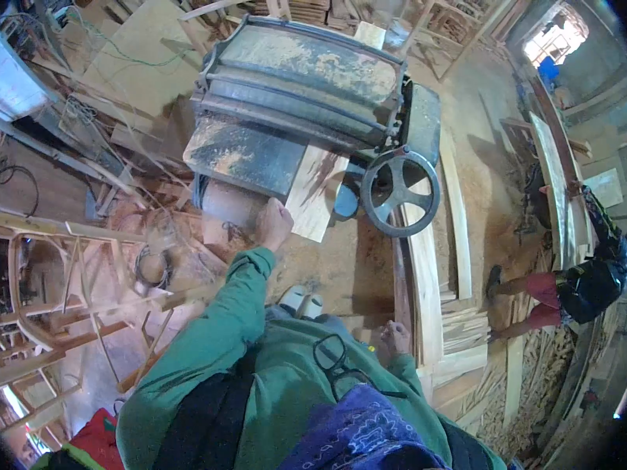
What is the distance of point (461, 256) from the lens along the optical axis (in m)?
1.401

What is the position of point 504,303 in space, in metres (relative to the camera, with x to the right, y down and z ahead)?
(1.642, 0.596, 1.514)

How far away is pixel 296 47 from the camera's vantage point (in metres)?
0.532

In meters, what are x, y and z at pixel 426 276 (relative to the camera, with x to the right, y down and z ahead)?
(0.548, 0.204, 1.070)

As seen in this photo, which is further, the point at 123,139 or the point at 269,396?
the point at 123,139

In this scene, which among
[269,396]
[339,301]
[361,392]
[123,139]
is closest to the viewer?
[361,392]

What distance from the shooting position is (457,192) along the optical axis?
4.869 ft

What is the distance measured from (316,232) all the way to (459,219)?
4.239 ft

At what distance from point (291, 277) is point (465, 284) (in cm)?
116.9

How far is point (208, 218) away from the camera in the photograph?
1.256 metres

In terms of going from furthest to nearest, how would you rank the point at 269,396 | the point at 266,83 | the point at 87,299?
the point at 87,299 → the point at 266,83 → the point at 269,396

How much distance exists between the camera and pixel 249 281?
44.1 centimetres

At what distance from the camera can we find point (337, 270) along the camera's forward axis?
4.554 ft

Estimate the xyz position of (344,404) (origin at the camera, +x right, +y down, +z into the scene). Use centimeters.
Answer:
(2.7, 13.7, 15.9)

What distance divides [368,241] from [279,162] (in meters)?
0.911

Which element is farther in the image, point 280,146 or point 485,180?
point 485,180

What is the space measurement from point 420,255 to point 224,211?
3.065 ft

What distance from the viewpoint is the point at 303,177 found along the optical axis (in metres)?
0.644

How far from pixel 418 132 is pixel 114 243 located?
1.380 meters

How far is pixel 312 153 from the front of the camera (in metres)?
0.661

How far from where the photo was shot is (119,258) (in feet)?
3.015

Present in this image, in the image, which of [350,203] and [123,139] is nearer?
[350,203]

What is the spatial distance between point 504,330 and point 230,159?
2.455m
